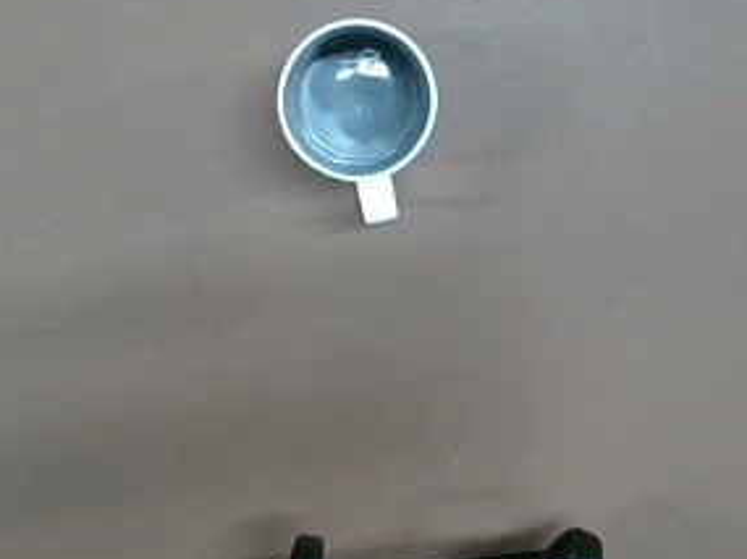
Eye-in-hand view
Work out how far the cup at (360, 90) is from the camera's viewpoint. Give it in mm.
578 millimeters, roughly.
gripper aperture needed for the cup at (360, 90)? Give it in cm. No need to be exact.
I'd put it at 8 centimeters.
